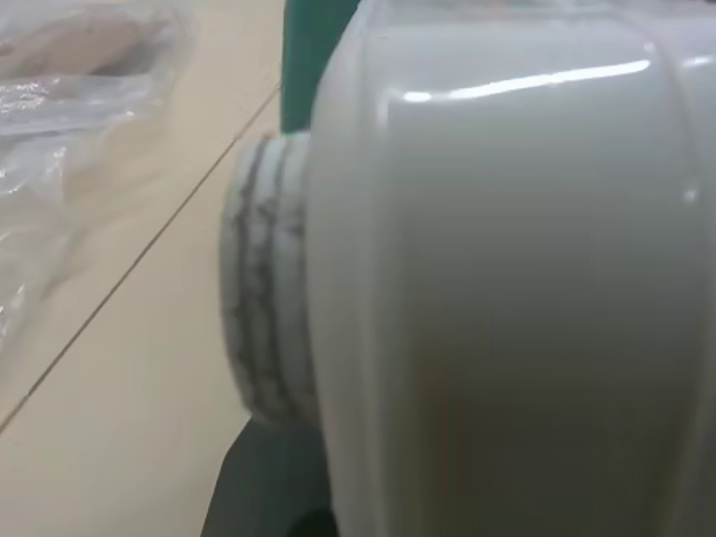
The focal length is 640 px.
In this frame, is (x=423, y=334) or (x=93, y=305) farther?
(x=93, y=305)

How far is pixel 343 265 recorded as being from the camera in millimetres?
42

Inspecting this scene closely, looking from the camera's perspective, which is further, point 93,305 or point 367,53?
point 93,305

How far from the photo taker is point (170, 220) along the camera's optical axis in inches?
17.10

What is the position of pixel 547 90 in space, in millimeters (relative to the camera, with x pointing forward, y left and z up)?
(44, -13, 13)

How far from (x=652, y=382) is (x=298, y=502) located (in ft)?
0.109

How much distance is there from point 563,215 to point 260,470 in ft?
0.137

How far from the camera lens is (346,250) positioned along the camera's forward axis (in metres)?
0.042

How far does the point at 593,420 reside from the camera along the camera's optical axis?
0.042 m

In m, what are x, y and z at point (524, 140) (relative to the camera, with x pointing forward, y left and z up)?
(0.042, -0.011, 0.009)

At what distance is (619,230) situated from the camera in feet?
0.135

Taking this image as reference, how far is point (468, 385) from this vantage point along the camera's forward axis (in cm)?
4.1

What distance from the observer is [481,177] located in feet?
0.136

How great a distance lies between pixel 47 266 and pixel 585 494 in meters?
0.410

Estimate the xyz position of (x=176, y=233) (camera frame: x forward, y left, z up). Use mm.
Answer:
(424, 119, 23)

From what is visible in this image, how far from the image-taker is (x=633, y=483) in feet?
0.142

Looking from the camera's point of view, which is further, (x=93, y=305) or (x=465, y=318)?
(x=93, y=305)

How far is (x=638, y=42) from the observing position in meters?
0.047
